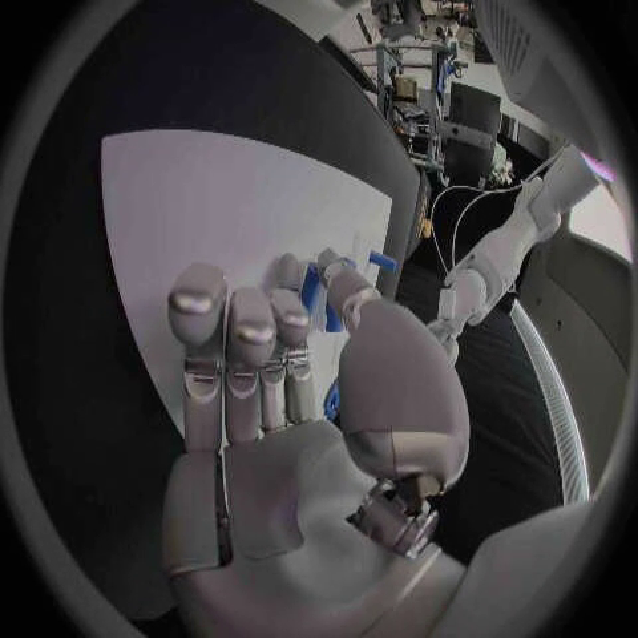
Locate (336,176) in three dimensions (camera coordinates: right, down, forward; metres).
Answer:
(0.022, -0.113, 0.154)

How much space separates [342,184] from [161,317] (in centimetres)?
18.1

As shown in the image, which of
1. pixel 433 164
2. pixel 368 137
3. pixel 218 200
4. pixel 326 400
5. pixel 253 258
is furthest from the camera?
pixel 433 164

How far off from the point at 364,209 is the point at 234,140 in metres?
0.186

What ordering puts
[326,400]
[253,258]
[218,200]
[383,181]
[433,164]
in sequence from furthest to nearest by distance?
[433,164] → [326,400] → [383,181] → [253,258] → [218,200]

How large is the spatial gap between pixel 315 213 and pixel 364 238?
12.2 centimetres

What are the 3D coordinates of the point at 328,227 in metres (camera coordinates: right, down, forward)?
(0.015, -0.073, 0.169)

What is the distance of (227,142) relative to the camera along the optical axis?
72 mm

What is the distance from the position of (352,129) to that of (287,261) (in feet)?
0.462

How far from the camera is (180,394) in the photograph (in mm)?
94

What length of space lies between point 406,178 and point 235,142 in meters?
0.429

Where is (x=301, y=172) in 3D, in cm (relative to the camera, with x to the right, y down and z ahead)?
(-1.0, -9.1, 12.0)

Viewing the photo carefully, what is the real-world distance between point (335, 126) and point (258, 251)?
12.3cm

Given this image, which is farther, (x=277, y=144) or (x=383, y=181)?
(x=383, y=181)

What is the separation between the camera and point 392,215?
13.30 inches

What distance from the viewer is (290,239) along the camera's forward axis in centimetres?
13.5

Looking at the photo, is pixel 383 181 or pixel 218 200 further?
pixel 383 181

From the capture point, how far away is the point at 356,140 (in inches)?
6.25

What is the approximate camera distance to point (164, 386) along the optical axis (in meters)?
0.083

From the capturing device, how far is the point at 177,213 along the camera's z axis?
0.066 m

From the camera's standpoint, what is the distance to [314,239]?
15.7 centimetres

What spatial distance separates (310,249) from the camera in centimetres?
15.6

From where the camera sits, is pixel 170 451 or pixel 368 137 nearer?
pixel 170 451
